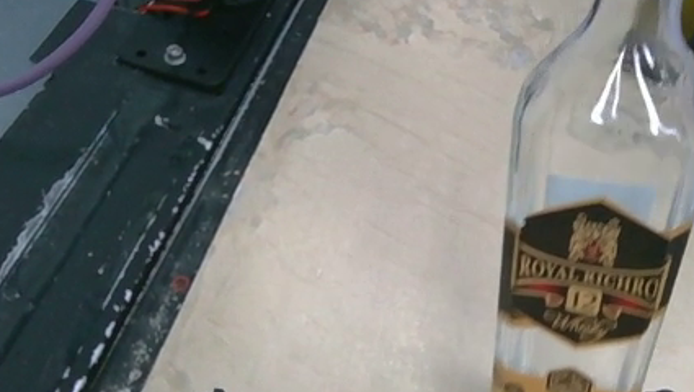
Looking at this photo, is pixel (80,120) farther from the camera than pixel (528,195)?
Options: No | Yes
Yes

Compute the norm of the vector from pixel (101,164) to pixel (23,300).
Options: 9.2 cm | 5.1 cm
9.2 cm

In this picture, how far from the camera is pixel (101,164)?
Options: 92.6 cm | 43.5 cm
43.5 cm

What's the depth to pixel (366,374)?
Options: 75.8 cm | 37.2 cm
37.2 cm

